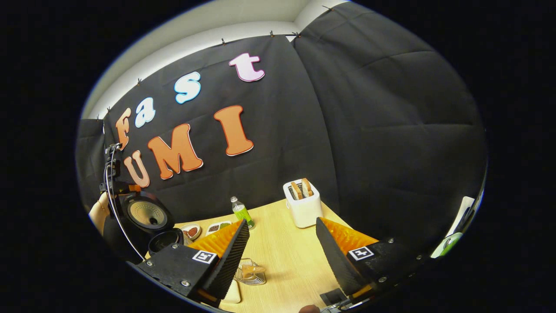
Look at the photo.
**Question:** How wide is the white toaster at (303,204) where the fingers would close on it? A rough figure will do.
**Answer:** around 12 cm

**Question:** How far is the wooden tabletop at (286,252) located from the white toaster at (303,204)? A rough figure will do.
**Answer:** around 22 cm

